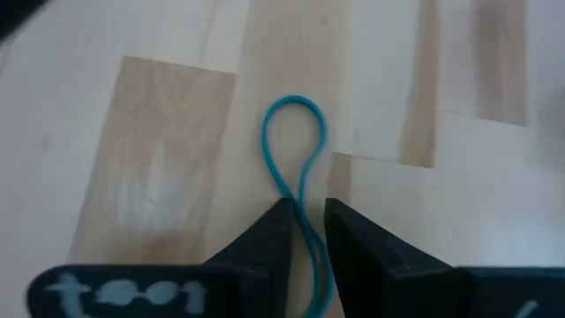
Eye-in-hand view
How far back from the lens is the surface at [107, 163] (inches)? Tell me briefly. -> The surface at [107, 163] sits about 4.3 inches away.
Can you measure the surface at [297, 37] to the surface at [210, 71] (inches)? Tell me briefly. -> Just about 1.6 inches.
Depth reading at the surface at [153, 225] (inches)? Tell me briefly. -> It's 4.2 inches away.
